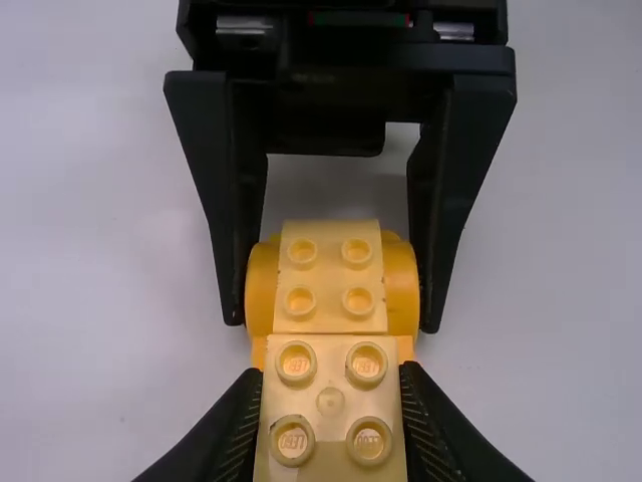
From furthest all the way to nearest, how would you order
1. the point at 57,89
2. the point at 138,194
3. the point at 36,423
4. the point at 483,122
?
the point at 57,89
the point at 138,194
the point at 36,423
the point at 483,122

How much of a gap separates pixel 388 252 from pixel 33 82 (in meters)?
0.253

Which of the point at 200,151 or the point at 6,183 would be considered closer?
the point at 200,151

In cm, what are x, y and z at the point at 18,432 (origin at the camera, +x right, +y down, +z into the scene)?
(-10.5, 6.3, 13.2)

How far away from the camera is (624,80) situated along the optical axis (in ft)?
0.720

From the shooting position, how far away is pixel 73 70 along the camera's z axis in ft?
0.801

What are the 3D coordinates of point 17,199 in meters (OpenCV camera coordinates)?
(-0.151, -0.022, 0.188)

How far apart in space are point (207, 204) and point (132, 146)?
114 millimetres

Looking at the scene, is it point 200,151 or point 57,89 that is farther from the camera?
point 57,89

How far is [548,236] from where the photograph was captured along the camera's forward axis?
166 mm

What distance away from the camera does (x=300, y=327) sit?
0.348ft

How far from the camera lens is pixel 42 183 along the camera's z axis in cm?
19.3

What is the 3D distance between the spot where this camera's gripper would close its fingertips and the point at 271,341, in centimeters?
1.8

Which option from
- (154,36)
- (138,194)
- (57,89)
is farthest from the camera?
(154,36)

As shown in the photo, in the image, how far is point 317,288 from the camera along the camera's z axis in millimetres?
114

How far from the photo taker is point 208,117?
0.114 metres

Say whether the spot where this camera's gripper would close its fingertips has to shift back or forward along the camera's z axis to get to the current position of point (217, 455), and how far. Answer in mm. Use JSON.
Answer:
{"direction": "back", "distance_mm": 37}

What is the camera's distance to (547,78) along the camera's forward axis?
223mm

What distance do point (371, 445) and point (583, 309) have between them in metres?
0.110

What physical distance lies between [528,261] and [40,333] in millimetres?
196

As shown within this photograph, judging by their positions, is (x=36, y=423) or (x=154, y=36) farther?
(x=154, y=36)

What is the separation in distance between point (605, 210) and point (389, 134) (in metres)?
0.105

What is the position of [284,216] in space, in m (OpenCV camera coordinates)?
(-0.020, -0.013, 0.176)

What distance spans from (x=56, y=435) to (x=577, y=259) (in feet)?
0.670

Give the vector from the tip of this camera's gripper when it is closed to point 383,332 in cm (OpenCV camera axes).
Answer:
(1.4, -1.0, 1.3)

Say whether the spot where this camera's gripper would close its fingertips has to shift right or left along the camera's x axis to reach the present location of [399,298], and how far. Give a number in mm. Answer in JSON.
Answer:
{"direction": "right", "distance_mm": 21}

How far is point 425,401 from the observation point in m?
0.072
